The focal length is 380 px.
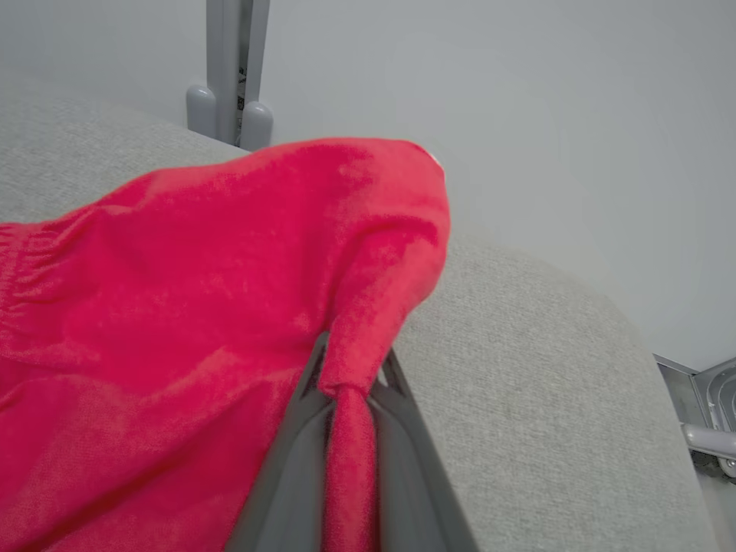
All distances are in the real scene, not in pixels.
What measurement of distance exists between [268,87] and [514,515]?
0.499 metres

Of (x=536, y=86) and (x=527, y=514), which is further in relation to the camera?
(x=536, y=86)

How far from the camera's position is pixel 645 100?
0.438 meters

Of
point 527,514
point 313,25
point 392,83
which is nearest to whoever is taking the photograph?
point 527,514

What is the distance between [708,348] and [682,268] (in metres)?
0.279

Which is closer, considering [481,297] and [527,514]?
[527,514]

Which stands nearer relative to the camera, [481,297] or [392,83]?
[481,297]

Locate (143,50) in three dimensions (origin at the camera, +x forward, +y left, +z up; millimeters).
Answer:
(443, 274, 275)

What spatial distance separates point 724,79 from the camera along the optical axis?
0.408 meters

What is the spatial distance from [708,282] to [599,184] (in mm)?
295

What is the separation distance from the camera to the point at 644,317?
726 mm

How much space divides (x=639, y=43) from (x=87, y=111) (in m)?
0.502

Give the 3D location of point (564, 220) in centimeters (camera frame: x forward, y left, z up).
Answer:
(58.3, -28.9, 8.2)

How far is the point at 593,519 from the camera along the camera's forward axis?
0.610 ft

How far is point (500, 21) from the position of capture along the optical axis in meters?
0.395

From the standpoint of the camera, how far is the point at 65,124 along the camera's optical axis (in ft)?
0.704

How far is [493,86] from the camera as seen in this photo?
1.464 ft

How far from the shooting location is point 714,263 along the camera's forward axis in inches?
23.81

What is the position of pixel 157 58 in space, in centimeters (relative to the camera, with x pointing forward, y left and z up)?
(45.1, 26.0, 26.9)

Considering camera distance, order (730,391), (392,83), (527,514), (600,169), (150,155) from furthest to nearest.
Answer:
(730,391) → (600,169) → (392,83) → (150,155) → (527,514)

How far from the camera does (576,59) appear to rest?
1.360 ft

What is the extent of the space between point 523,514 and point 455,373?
0.239 feet

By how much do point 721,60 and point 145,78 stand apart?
0.656 meters
